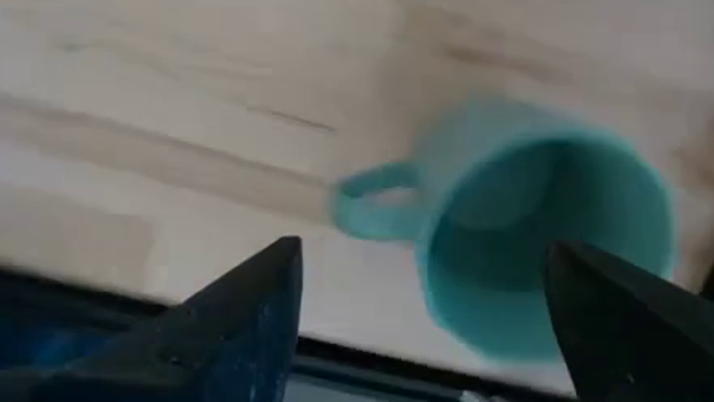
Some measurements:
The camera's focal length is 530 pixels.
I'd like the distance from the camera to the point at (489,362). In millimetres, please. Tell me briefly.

Around 301 mm.

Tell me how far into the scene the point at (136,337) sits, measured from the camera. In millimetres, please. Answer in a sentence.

The camera is 66 mm from the point at (136,337).

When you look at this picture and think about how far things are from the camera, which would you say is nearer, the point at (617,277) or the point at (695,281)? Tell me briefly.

The point at (617,277), I think.

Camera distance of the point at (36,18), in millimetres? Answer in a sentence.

It's 225 mm away.

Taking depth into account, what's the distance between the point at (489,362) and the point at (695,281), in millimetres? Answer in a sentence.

That's roughly 121 mm.

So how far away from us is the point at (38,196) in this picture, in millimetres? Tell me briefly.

Depth: 258 mm.

